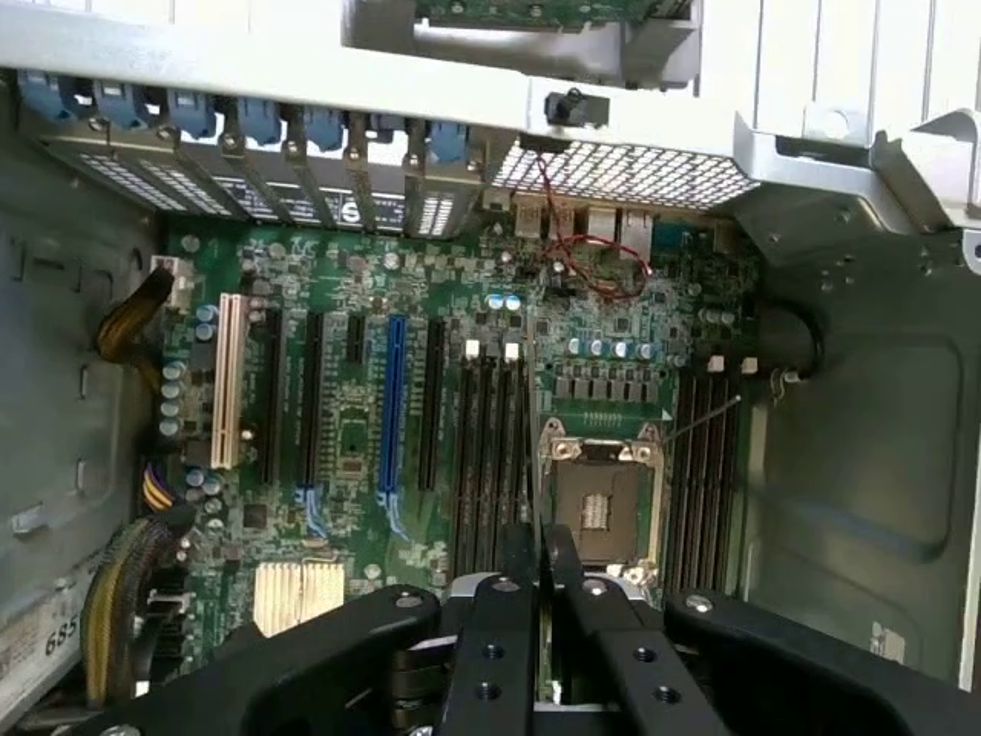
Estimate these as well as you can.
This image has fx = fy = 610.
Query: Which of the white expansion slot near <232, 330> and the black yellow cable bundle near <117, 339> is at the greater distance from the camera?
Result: The white expansion slot
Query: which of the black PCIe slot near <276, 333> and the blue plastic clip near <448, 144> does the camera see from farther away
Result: The black PCIe slot
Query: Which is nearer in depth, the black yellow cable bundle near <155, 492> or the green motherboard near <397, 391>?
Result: The black yellow cable bundle
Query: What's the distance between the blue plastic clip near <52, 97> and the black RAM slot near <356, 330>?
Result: 158 mm
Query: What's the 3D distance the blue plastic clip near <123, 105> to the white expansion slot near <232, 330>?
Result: 131 mm
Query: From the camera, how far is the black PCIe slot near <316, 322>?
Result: 308 mm
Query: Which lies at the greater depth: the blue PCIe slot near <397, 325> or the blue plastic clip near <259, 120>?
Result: The blue PCIe slot
